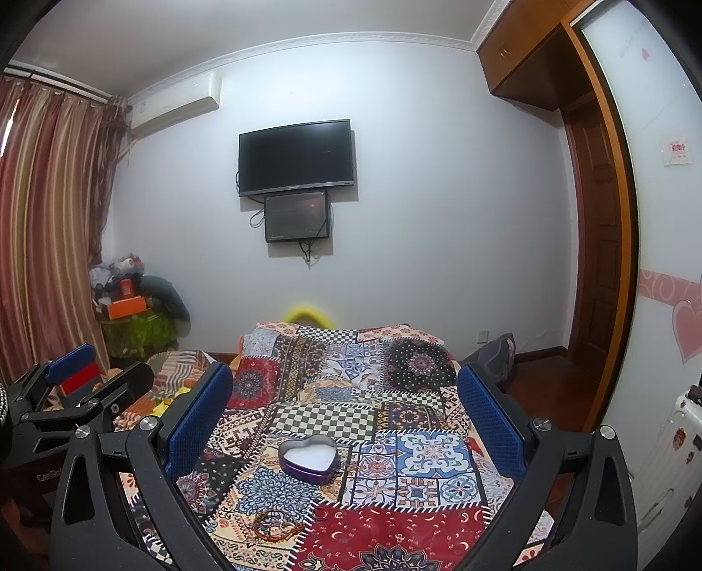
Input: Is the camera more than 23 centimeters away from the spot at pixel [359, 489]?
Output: Yes.
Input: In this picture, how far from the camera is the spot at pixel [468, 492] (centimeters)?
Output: Approximately 28.8 centimeters.
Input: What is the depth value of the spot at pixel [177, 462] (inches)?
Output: The depth is 2.4 inches.
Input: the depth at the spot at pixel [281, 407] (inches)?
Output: It's 21.6 inches away.
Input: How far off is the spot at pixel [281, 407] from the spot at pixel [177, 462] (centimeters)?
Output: That's roughly 53.3 centimeters.
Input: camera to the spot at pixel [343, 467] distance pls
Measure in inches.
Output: Depth: 15.4 inches.
